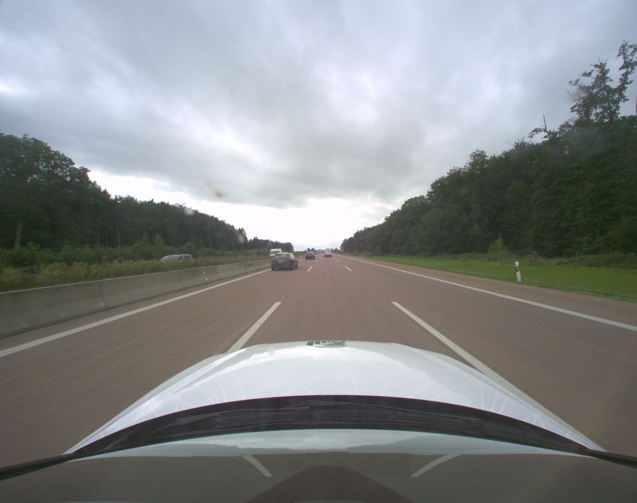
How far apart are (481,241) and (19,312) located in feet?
218

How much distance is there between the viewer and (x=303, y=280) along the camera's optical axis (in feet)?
41.7

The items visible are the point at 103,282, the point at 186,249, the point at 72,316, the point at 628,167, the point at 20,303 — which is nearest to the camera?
the point at 20,303

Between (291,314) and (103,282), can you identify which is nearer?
(291,314)

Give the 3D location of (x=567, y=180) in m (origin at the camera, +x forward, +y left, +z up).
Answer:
(37.12, -38.11, 10.72)

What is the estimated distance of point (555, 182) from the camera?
37819mm

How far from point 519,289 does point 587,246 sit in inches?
1372

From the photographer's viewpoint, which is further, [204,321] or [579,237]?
[579,237]

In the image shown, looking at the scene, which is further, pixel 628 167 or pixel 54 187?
pixel 54 187

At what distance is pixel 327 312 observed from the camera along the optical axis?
19.9ft

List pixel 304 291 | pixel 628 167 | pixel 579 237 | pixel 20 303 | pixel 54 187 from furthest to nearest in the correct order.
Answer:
pixel 54 187 > pixel 579 237 > pixel 628 167 > pixel 304 291 > pixel 20 303

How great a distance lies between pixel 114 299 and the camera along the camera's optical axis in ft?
22.7

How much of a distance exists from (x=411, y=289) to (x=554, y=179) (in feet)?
163

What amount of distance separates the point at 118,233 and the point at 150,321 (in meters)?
94.6

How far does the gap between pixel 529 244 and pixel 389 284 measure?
175 feet

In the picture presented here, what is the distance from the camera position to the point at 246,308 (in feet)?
21.4

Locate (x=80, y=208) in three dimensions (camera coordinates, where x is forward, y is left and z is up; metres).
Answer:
(61.24, 62.37, 10.43)

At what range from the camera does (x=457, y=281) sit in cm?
1162

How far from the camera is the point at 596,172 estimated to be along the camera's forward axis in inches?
1208

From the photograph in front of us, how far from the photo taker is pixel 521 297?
7622 millimetres

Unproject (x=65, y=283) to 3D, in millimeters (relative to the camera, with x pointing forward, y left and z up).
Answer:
(6041, 6512, -834)

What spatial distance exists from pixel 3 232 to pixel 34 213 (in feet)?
20.9

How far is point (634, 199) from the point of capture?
28.5 m
